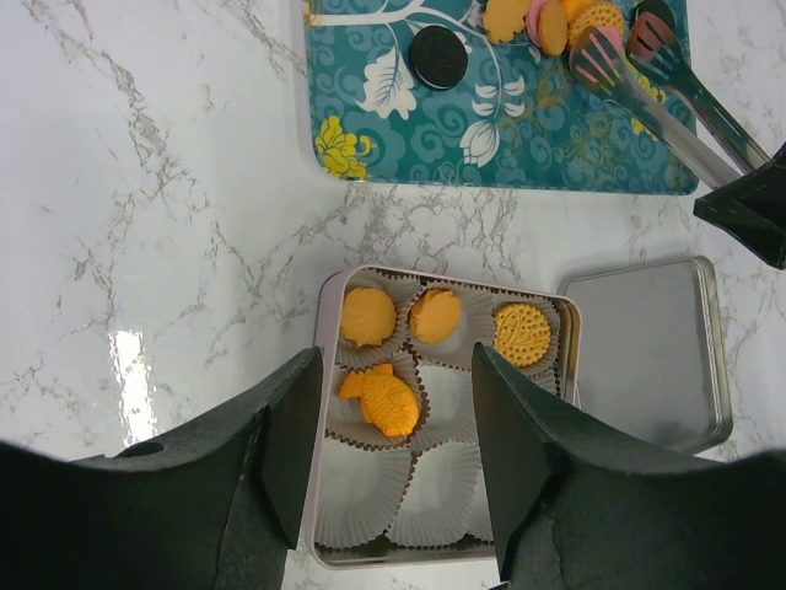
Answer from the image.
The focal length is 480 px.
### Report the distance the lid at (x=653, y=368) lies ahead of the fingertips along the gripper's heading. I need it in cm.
15 cm

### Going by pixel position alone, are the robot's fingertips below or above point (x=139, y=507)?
above

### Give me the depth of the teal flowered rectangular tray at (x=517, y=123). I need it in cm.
40 cm

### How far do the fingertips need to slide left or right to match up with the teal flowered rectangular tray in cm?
right 10 cm

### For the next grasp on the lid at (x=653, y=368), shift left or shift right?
right

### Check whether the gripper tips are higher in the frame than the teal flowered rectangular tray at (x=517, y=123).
no

